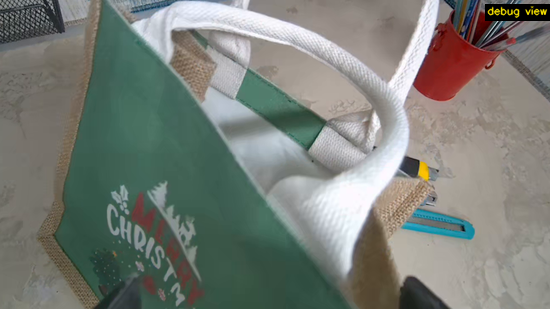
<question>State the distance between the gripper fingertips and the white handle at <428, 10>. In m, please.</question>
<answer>Approximately 0.188 m</answer>
